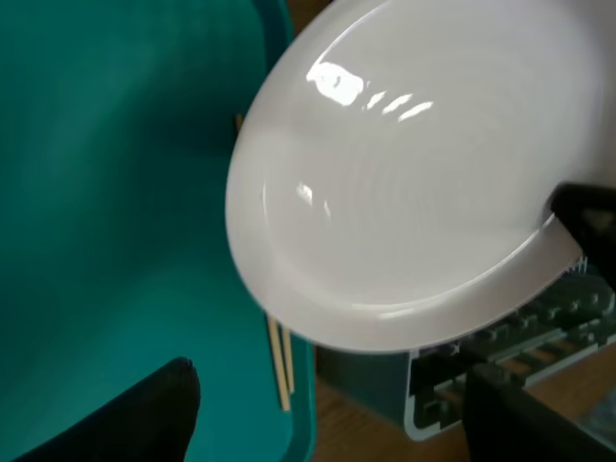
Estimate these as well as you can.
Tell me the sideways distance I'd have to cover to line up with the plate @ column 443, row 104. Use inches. Right: 1.8 in.
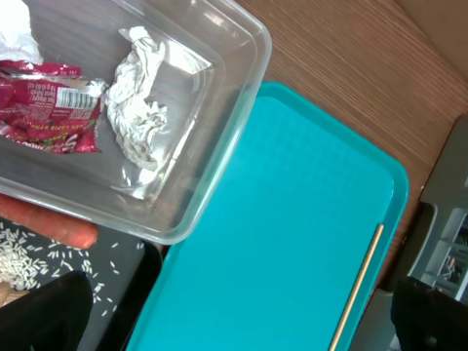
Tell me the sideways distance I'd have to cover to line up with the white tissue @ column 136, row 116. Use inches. Left: 3.7 in.
